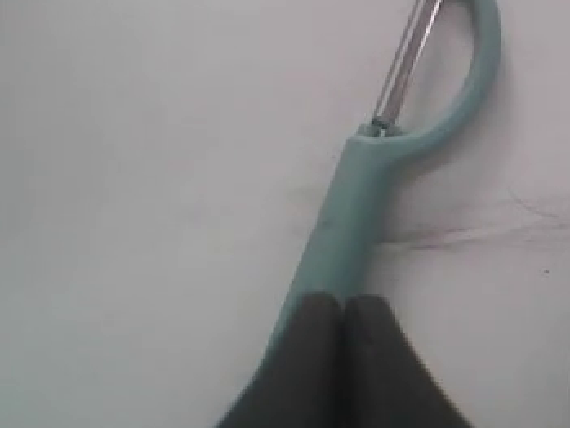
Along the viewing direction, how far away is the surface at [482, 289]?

24.4 cm.

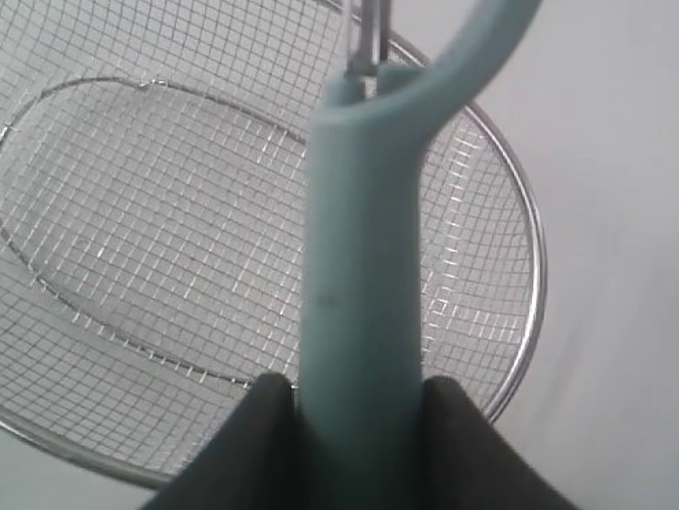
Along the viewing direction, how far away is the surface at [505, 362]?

27.3 cm.

